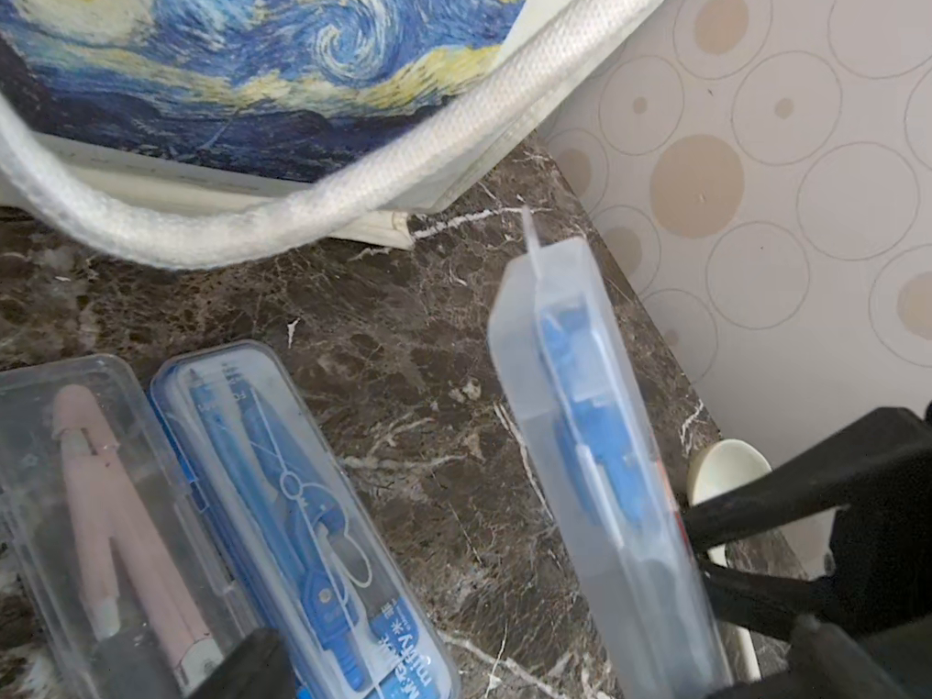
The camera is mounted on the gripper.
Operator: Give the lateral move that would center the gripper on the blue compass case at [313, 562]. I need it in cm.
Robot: Left by 8.0 cm.
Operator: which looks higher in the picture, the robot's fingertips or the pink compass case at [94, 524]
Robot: The pink compass case at [94, 524].
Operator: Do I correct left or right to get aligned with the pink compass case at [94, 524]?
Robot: Left.
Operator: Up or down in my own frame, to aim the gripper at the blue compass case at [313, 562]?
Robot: Down.
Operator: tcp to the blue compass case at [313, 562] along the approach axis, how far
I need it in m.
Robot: 0.096 m.
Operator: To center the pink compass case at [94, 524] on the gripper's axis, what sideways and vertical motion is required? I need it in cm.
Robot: Left by 13.2 cm, then down by 4.8 cm.
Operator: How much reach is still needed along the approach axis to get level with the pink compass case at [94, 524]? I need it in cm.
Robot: 7.5 cm.
